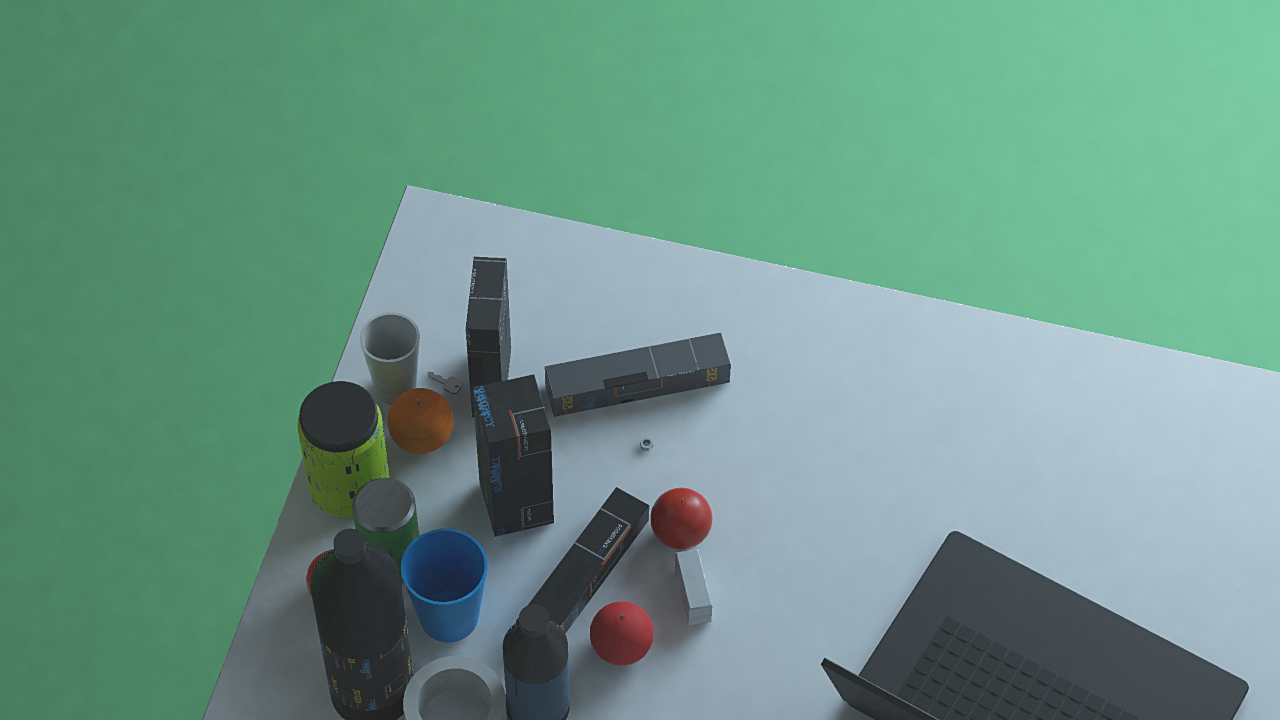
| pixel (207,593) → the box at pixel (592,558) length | 1.08 m |
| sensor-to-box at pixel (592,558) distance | 2.90 m |
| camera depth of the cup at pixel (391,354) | 3.04 m |
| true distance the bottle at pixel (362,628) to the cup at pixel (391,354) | 0.48 m |
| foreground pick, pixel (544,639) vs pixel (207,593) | pixel (544,639) |
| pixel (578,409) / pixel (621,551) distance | 0.19 m |
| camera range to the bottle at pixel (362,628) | 2.64 m |
